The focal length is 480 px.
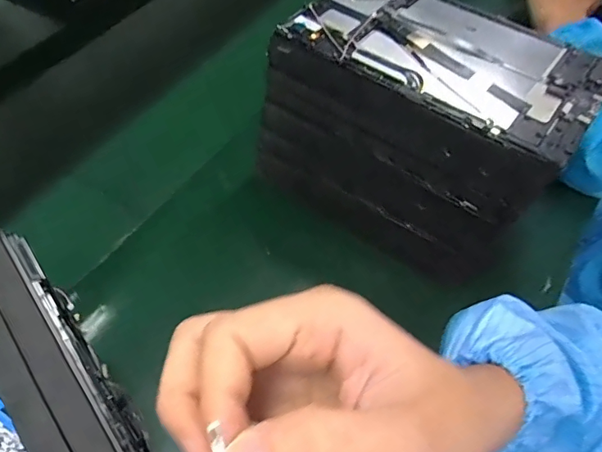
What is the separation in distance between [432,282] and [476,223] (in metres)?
0.12

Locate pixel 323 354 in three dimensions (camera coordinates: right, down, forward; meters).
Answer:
(0.008, 0.046, 0.169)

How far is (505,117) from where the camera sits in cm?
36.5

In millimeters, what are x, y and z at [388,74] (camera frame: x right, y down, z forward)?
(66, -115, 384)

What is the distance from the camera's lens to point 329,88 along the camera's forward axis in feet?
1.34

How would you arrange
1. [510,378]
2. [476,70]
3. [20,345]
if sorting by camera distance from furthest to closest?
1. [476,70]
2. [510,378]
3. [20,345]

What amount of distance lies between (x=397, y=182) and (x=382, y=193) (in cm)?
2.3

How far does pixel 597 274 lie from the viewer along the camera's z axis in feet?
2.49

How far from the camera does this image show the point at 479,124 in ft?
1.17

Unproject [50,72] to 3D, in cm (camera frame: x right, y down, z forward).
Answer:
(-38.1, -23.3, 70.8)

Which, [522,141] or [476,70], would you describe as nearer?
[522,141]

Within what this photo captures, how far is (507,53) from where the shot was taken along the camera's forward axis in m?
0.42

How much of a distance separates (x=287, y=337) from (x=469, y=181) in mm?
268

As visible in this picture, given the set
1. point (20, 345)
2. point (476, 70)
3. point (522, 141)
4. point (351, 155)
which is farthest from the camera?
point (351, 155)

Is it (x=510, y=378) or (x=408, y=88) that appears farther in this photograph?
(x=408, y=88)

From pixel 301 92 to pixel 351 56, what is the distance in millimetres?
53

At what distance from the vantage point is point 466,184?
0.39m

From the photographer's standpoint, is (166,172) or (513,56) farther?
(166,172)

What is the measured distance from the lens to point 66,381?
0.479 feet

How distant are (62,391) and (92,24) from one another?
760mm

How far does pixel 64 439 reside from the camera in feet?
0.45

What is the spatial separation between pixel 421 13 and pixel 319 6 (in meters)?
0.09

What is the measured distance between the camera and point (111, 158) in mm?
531
